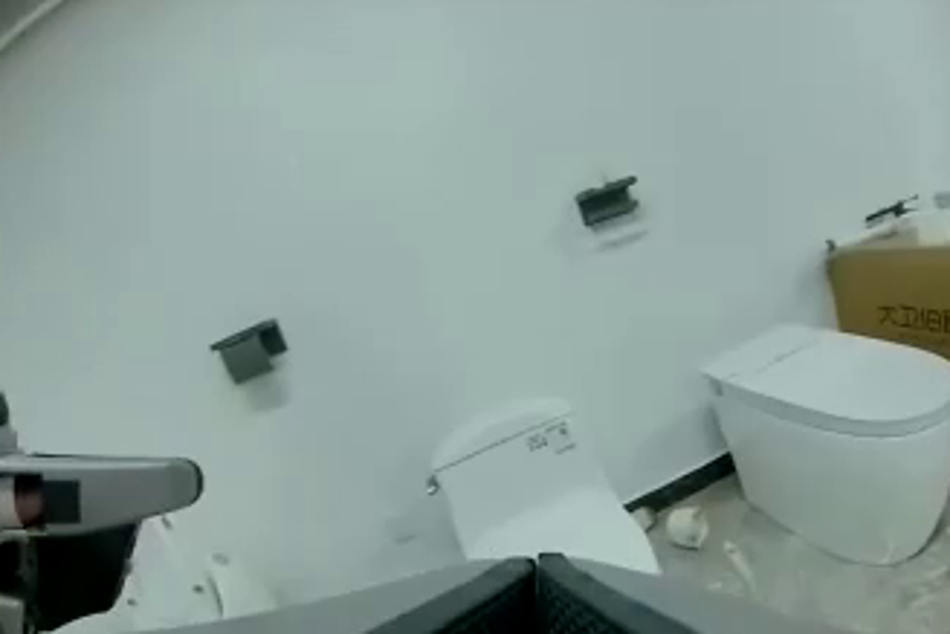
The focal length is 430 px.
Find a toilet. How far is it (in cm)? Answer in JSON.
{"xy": [531, 479], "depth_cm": 103.0}
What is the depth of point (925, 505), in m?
0.763
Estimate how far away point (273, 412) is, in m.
1.196
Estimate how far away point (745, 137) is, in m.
1.326
